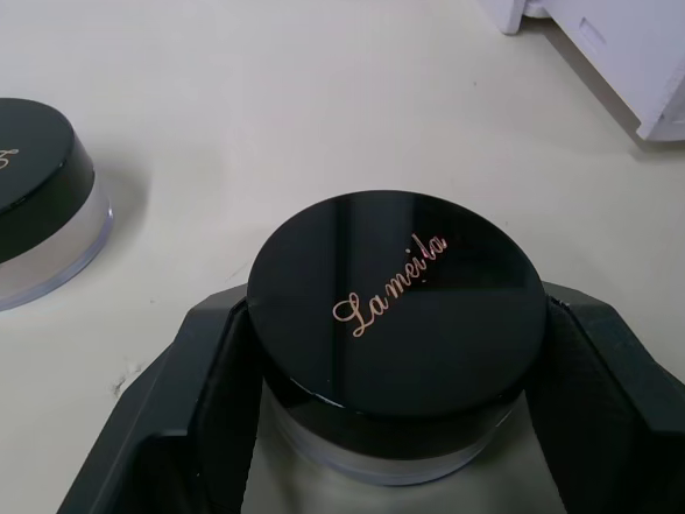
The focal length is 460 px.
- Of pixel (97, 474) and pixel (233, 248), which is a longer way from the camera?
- pixel (233, 248)
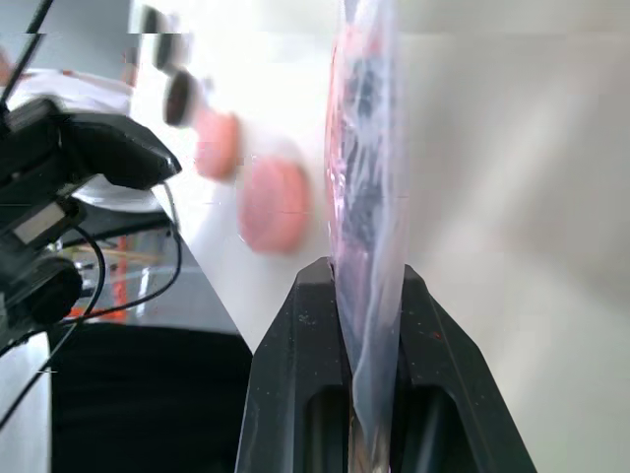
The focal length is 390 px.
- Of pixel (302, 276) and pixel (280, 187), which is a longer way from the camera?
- pixel (280, 187)
